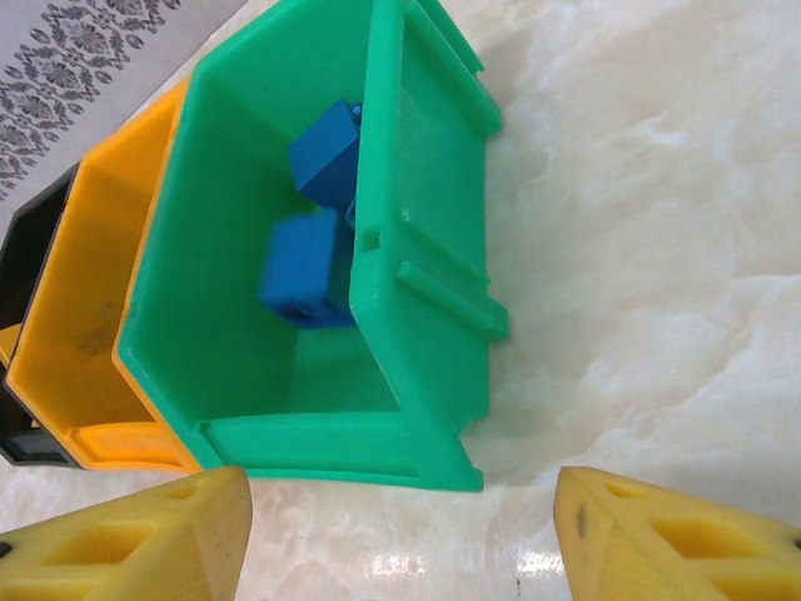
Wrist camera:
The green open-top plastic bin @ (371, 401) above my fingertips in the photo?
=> Yes
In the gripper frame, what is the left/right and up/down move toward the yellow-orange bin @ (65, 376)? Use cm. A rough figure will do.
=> 18cm to the left, then 8cm down
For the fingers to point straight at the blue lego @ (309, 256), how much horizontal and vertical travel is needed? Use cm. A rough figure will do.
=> 4cm to the left, then 0cm up
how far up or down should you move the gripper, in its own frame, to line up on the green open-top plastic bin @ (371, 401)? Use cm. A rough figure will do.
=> 5cm down
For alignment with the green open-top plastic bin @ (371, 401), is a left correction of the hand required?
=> Yes
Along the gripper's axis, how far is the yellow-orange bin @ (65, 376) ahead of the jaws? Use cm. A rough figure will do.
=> 15cm
